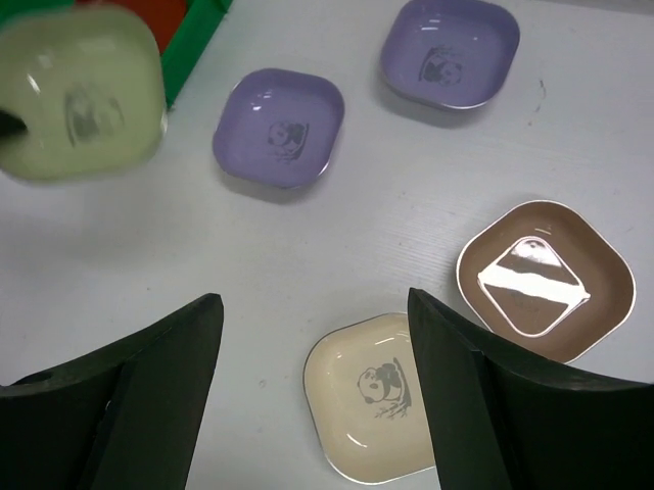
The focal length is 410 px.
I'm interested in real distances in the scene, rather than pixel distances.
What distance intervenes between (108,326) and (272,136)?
0.296 m

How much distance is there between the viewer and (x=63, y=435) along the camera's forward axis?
0.199 feet

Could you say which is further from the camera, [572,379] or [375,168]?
[375,168]

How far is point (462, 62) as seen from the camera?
48.2 centimetres

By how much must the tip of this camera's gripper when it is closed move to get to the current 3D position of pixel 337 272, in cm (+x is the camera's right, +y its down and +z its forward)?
(1.5, 0.7, 29.6)

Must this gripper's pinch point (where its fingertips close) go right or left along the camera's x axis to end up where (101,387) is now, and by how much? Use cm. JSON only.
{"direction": "left", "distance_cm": 3.5}

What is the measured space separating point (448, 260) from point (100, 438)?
0.400m

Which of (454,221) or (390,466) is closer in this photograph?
(390,466)

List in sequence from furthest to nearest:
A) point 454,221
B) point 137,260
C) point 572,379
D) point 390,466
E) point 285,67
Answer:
point 285,67, point 137,260, point 454,221, point 390,466, point 572,379

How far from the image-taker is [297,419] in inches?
16.34

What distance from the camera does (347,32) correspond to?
0.517 metres

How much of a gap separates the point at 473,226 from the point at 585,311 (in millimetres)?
136

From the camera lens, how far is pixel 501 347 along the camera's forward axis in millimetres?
89

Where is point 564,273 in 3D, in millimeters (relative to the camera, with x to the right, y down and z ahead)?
(241, 26, 409)

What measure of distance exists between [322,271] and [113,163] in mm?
227

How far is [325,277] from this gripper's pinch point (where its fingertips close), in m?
0.297

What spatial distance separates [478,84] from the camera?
1.547ft

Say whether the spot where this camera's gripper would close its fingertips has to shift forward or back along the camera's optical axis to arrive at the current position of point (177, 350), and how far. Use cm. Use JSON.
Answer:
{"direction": "back", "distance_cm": 4.5}

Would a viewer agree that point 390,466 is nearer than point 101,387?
No

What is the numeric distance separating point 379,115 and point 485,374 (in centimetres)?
44.6

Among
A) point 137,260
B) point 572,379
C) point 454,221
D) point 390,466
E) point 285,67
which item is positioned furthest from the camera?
point 285,67

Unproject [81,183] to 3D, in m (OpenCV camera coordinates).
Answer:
(-0.320, -0.084, 0.517)

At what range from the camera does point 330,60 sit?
1.672 feet

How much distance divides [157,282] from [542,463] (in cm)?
47.2

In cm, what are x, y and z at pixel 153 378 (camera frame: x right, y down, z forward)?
(-4.0, 3.0, 9.1)

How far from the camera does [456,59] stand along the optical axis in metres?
0.484

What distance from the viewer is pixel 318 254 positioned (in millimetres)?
453
